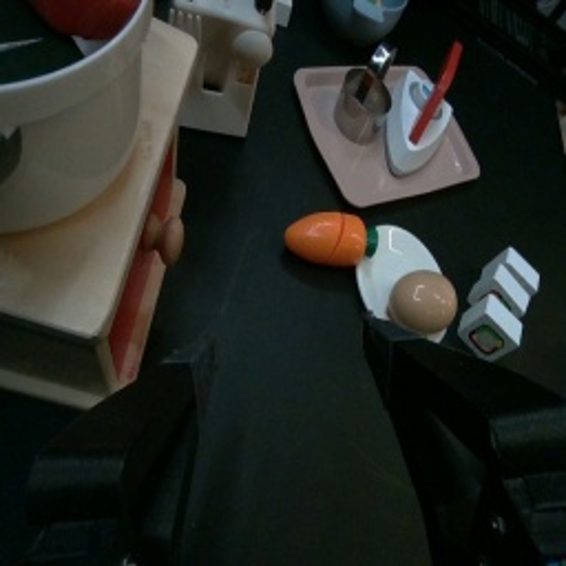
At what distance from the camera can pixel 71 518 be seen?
0.07 m

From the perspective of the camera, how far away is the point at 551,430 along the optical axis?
7.3 centimetres

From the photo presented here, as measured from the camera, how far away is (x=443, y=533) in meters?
0.10

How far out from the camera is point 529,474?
7.2 cm

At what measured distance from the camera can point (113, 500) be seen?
69 mm

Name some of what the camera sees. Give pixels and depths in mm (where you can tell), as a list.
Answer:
- pink tray (332,135)
- carrot (328,237)
- egg (421,304): 277 mm
